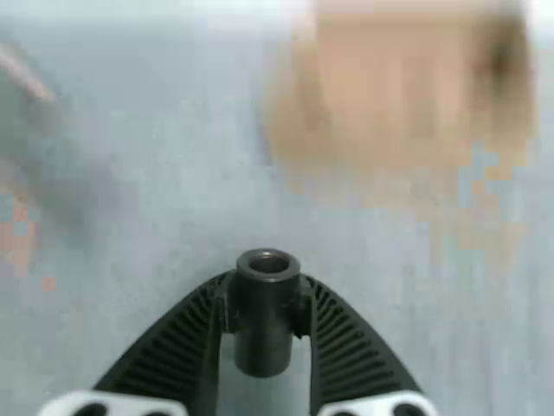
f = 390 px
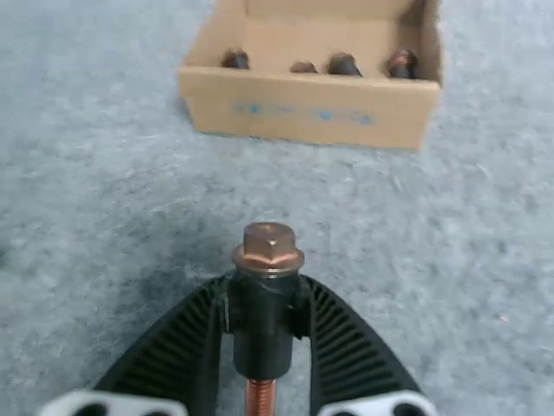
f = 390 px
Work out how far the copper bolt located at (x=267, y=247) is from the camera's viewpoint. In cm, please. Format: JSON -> {"estimate_cm": 11.1}
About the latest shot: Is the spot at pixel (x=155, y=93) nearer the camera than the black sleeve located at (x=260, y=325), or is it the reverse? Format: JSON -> {"estimate": "black sleeve located at (x=260, y=325)"}
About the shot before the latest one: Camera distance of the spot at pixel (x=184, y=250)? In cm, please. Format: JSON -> {"estimate_cm": 24.4}
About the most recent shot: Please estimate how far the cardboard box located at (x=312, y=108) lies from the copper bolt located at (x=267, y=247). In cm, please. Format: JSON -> {"estimate_cm": 14.2}
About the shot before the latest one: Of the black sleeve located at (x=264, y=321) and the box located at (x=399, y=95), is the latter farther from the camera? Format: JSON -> {"estimate": true}
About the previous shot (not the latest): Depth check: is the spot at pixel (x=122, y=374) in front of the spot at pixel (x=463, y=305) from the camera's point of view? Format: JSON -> {"estimate": true}
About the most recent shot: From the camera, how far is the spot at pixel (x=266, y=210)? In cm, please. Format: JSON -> {"estimate_cm": 23.1}
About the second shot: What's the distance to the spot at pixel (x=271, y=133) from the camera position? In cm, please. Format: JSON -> {"estimate_cm": 25.7}
